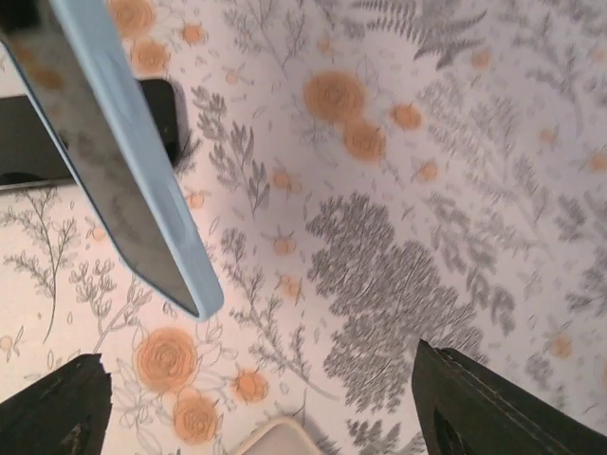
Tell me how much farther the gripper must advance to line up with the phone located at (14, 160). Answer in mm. 195
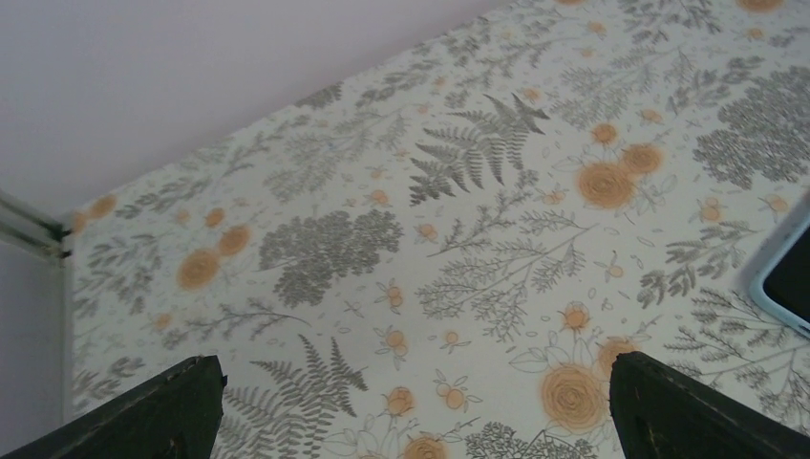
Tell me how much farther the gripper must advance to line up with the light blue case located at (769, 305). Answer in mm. 153
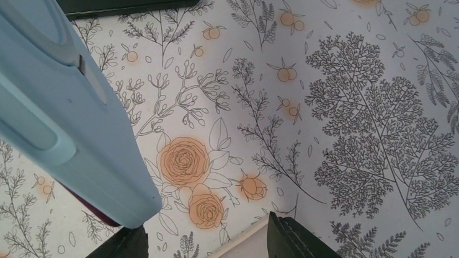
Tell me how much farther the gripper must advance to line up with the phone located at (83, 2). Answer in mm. 170
